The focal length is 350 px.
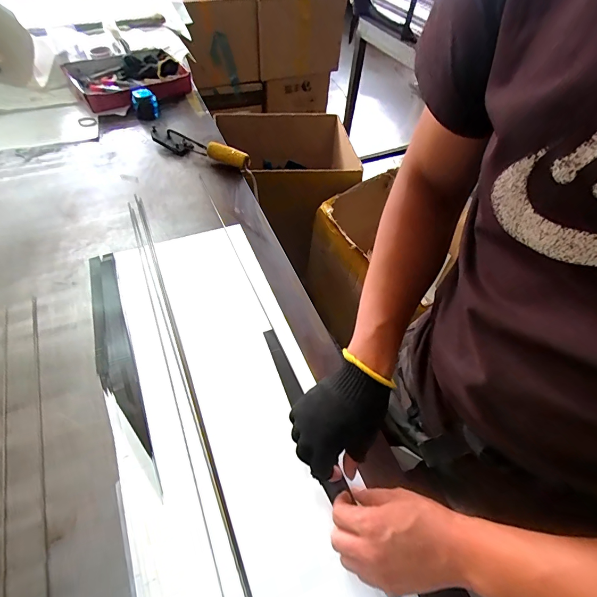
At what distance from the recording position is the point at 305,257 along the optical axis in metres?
1.414

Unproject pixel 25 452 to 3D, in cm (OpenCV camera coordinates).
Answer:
(-35.0, 19.7, 44.3)

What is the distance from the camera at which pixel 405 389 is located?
0.542 m

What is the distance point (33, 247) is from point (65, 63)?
74.8 centimetres

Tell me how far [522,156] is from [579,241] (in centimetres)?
6.0

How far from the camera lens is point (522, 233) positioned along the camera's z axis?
233 millimetres

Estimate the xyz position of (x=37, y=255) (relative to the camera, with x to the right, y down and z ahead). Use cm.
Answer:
(-48.7, -8.0, 64.5)

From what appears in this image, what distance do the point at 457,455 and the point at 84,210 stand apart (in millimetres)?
799

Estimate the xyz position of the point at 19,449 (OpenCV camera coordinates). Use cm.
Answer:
(-36.0, 19.5, 44.6)

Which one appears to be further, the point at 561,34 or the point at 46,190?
the point at 46,190

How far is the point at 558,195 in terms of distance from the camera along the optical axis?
19.7 centimetres

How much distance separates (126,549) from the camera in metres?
0.390

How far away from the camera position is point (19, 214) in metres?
0.686

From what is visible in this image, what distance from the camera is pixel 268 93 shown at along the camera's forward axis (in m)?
2.225

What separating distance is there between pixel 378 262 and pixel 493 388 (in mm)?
184

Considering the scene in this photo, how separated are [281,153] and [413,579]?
1.502m

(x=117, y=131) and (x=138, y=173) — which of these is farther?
(x=117, y=131)

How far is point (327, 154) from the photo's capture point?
5.297ft

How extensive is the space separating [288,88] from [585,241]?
2504mm

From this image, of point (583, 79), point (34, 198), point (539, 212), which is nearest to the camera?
point (583, 79)

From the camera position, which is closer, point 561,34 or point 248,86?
point 561,34

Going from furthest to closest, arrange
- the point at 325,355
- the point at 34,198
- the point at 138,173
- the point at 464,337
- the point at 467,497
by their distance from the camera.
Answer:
the point at 138,173 > the point at 34,198 > the point at 325,355 > the point at 467,497 > the point at 464,337

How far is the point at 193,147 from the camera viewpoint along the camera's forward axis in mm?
882
